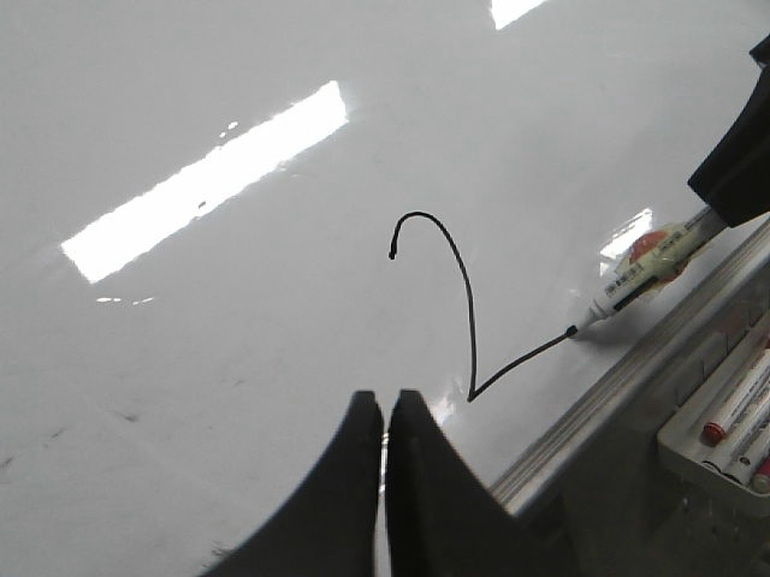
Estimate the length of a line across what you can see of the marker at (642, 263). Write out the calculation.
Physical span ≈ 2.6 cm
Edges: (632, 246), (656, 285)
Span in pixels = √((656 − 632)² + (285 − 246)²) = 46 px
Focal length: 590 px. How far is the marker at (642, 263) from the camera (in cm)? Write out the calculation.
Depth = focal length × physical span ÷ span in pixels = 590 × 2.6 ÷ 46 = 33.3 cm
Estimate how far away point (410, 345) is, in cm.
31.5
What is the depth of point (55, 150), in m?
0.303
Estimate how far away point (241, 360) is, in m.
0.290
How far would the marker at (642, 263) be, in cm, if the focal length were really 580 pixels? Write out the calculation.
Depth = focal length × physical span ÷ span in pixels = 580 × 2.6 ÷ 46 = 32.8 cm
